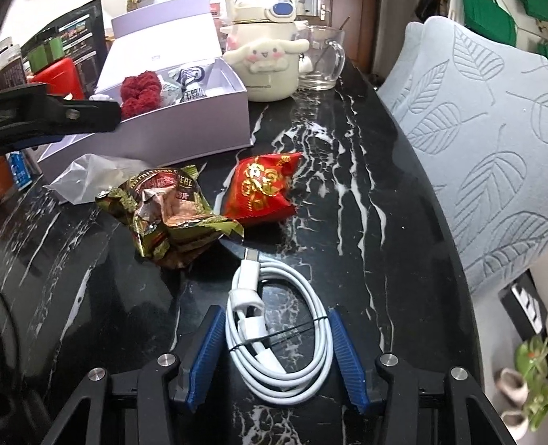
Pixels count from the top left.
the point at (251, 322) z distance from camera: 107 mm
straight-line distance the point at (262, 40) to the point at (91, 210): 259 mm
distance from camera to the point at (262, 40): 235 mm
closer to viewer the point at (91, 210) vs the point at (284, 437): the point at (284, 437)
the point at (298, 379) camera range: 95 mm
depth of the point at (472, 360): 97 mm
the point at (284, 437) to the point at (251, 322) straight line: 59 mm
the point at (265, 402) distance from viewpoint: 94 mm
